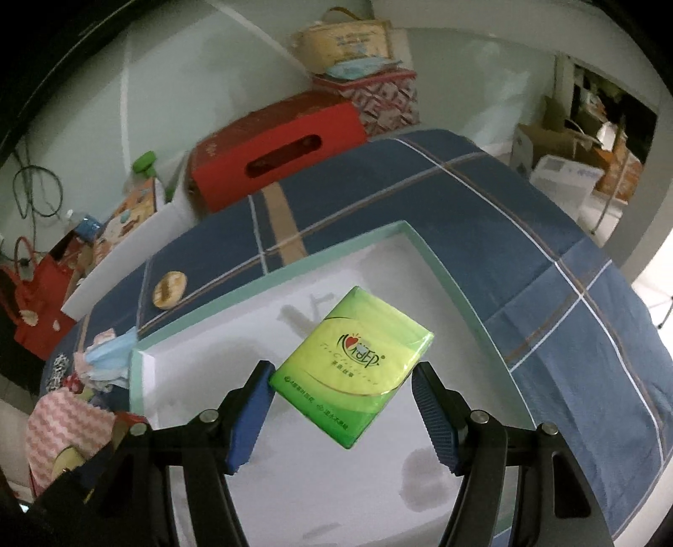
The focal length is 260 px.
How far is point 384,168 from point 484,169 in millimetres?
131

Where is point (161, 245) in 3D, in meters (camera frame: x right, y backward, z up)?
(-0.324, -0.381, 0.094)

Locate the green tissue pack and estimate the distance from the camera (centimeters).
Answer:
[351, 366], 10.4 centimeters

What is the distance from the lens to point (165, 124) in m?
0.435

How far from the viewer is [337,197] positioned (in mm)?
288

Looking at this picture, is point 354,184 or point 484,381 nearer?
point 484,381

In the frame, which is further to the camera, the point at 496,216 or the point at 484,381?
the point at 496,216

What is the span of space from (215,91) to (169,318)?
580 mm

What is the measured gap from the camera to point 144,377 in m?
0.200

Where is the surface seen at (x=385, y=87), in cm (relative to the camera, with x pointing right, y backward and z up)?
(9.9, -42.9, 46.6)

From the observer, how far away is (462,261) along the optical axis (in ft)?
0.663

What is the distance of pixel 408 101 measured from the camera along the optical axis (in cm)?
47.5

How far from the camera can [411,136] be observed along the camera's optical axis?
0.342 meters

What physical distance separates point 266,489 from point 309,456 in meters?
0.045

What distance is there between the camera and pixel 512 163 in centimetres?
46.3

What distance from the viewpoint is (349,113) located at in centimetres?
40.7

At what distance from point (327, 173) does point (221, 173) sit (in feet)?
0.704

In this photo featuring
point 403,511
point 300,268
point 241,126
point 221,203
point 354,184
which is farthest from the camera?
point 241,126
